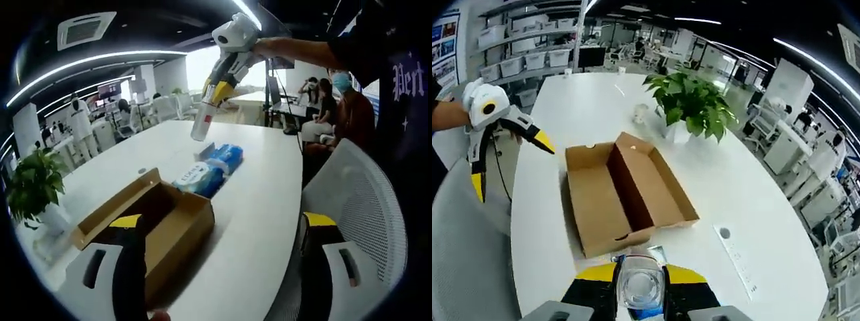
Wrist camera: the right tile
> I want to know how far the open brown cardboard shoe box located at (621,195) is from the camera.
Its depth is about 46.6 cm.
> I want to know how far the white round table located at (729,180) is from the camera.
Its depth is about 65.8 cm.
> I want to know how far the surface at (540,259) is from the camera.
Its depth is about 28.2 cm.
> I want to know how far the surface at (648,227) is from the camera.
Its depth is about 34.8 cm.
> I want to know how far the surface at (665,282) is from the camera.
Its depth is about 7.8 cm.
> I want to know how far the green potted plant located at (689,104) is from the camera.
Its depth is about 59.0 cm.
